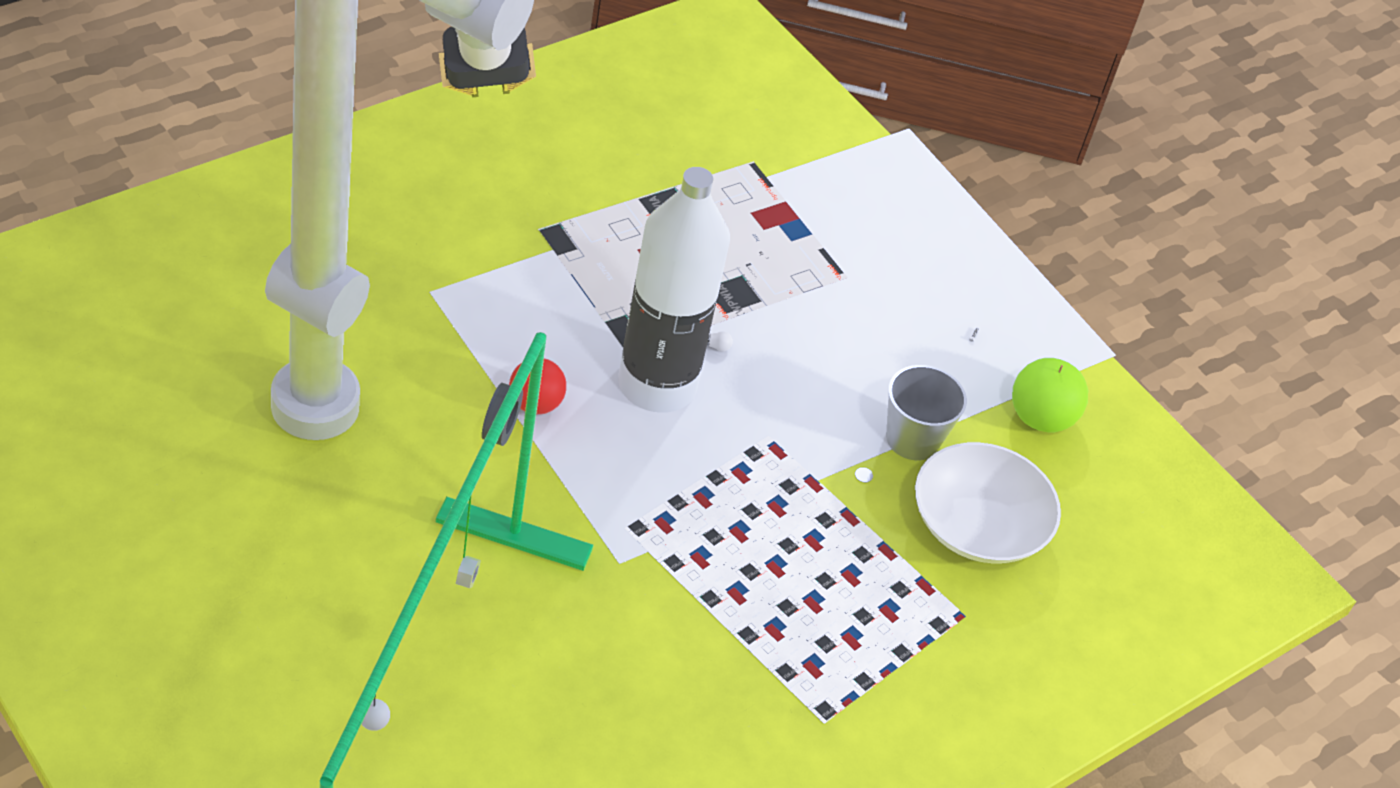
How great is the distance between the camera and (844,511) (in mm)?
2325

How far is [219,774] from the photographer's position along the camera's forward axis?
6.620ft

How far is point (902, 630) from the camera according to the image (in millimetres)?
2235

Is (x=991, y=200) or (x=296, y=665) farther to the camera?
(x=991, y=200)

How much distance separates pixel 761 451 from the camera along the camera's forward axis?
236.2 cm

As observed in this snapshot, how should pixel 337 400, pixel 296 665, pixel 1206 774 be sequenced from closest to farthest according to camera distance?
pixel 296 665, pixel 337 400, pixel 1206 774

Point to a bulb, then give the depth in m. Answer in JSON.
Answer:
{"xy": [720, 341], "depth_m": 2.433}

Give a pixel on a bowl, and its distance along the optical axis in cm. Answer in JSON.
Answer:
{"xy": [987, 502], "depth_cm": 235.8}

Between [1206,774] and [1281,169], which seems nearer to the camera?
[1206,774]

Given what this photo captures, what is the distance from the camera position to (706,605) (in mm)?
2220

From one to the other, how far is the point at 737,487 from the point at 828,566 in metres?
0.133

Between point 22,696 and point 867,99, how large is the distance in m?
2.061

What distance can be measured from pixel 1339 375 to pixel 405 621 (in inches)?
84.46

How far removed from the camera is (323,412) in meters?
2.267

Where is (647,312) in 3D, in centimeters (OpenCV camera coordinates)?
(-5.4, -8.4, 227.4)

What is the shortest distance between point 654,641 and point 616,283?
48.7 cm

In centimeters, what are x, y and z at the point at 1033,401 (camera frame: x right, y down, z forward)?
(36.4, 0.8, 239.3)

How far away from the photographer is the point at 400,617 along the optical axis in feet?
5.855

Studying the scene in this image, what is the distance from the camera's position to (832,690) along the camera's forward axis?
217.5cm
